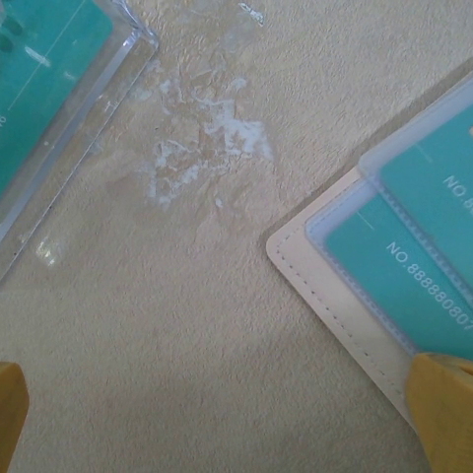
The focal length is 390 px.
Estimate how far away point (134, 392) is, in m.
0.114
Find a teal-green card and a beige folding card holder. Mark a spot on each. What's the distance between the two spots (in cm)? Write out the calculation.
Teal-green card: at (369, 245), depth ≈ 10.3 cm
Beige folding card holder: at (384, 360), depth ≈ 10.0 cm
Offset in the image plane ≈ 3.0 cm
Depth offset = 10.3 − 10.0 = 0.3 cm
Distance = √(offset in the image plane² + depth offset²) = √(3.0² + 0.3²) = 3.0 cm
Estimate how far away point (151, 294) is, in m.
0.119
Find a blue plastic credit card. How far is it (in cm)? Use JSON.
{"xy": [459, 181], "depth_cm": 9.5}
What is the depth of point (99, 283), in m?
0.123
